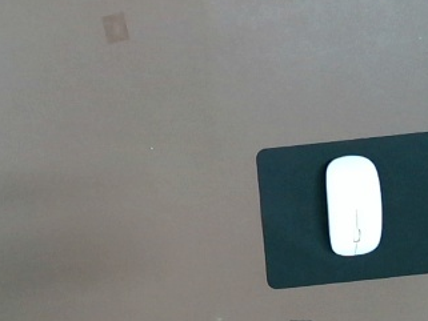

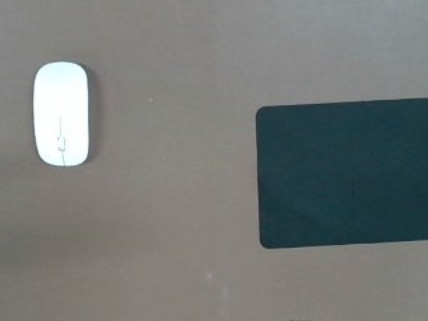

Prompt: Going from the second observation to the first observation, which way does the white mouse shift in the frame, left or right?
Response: right

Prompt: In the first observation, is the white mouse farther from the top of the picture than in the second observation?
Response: yes

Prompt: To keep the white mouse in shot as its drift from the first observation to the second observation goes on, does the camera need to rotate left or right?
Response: left

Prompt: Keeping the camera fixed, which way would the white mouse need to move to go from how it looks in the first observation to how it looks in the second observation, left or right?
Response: left

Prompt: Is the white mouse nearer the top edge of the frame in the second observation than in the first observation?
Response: yes

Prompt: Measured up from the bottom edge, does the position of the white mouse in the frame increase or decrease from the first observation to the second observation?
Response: increase

